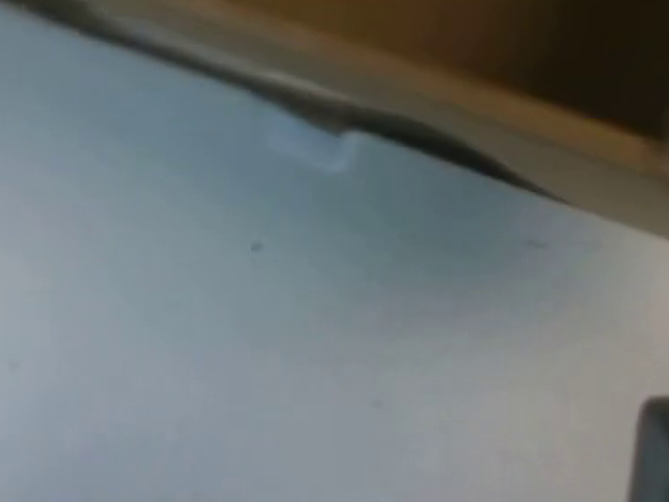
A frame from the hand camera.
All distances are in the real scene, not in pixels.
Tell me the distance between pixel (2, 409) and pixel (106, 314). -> 6.4 cm
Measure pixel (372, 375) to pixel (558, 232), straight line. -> 8.6 cm
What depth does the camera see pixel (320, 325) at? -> 42.0 cm
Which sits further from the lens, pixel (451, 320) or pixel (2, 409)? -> Pixel (2, 409)
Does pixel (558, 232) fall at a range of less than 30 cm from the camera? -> No
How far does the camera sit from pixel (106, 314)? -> 46.5 cm
